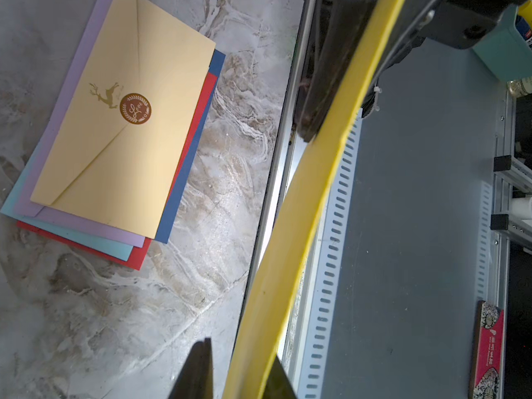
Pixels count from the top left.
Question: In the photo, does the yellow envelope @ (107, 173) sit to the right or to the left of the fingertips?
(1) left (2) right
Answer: 1

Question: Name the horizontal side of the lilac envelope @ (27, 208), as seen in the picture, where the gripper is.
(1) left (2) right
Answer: 2

